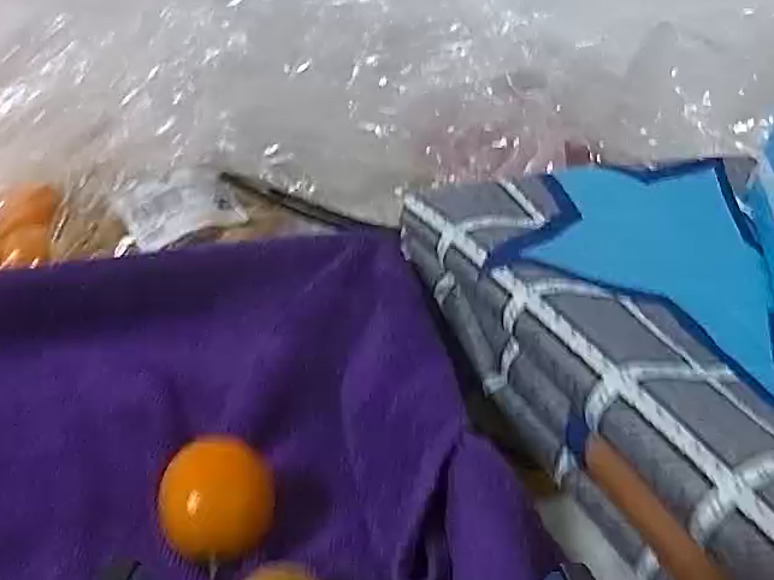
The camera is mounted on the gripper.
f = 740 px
Right or left? Which way must the towel at [42, 409] be moved for it to appear horizontally centred in the photo?
Answer:
Right
To place the towel at [42, 409] at the small orange fruit at [213, 499], which direction across the image would it travel, left or right?
Answer:
Right
Is the small orange fruit at [213, 499] too wide to grasp if the fingers open to 8 cm?
Answer:
No
In the image, to move the small orange fruit at [213, 499] to the towel at [42, 409], is the direction down or up?
Answer:
Up
